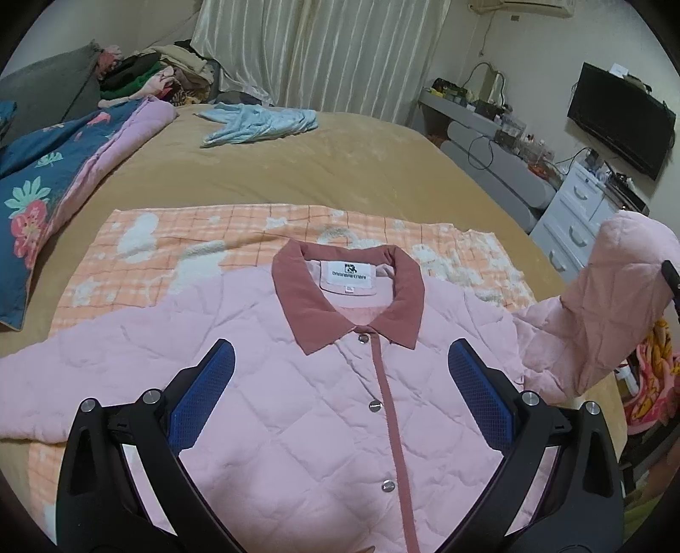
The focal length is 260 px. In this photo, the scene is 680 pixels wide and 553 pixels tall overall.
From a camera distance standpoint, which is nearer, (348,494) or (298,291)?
(348,494)

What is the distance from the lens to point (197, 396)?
0.074 m

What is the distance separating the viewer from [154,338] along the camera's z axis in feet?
0.860

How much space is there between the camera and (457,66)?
78.27 inches

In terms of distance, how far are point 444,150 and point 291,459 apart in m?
2.345

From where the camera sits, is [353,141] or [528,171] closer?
[353,141]

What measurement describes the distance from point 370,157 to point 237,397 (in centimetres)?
85.8

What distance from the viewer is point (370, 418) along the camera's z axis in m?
0.267

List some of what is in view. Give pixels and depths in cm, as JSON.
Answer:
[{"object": "crumpled light blue garment", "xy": [259, 123], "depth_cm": 83.1}, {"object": "orange checked blanket", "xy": [170, 243], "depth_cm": 40.7}, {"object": "pink quilted jacket", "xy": [298, 404], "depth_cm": 26.4}, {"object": "bed", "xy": [340, 170], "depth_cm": 73.5}]

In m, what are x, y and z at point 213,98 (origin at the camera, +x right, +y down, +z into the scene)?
(-1.069, -1.470, 1.680)

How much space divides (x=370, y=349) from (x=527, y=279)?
1.648 feet

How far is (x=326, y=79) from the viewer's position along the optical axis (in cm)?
197.3

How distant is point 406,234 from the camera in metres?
0.540

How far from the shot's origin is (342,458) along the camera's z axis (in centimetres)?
22.6

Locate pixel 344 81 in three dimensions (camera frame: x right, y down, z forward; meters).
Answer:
(0.044, -1.798, 2.008)

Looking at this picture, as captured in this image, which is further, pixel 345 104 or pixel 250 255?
pixel 345 104

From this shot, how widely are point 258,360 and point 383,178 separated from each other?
25.63 inches

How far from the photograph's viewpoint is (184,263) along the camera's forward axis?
15.27 inches
